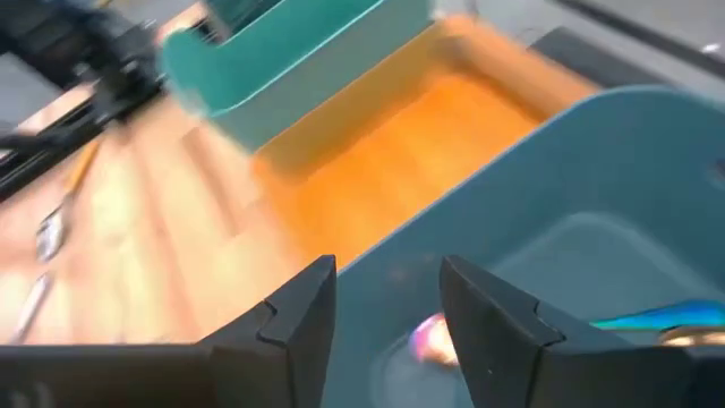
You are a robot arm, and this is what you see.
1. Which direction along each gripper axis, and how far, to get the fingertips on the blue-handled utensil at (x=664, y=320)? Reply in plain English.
In the end effector's own frame, reaching the blue-handled utensil at (x=664, y=320) takes a move of 7.7 in right, 4.1 in down and 4.2 in forward.
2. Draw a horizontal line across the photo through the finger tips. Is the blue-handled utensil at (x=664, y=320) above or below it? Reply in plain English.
The blue-handled utensil at (x=664, y=320) appears below the finger tips in the photo.
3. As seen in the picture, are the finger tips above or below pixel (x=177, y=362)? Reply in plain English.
The finger tips appear above pixel (x=177, y=362) in the picture.
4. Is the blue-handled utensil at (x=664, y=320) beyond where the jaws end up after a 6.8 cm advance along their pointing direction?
Yes.
